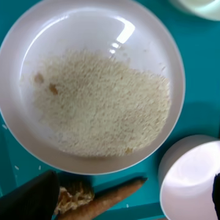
The three-part move needed to put the fingertips on the carrot @ 118,196 is two centimetres to the left, thirteen centimetres down and ten centimetres forward.
The left-right offset of the bowl @ 206,178 with respect to the end effector is ten centimetres to the right.
The fingertips would draw level with the bowl @ 206,178 after a forward move of thirteen centimetres.
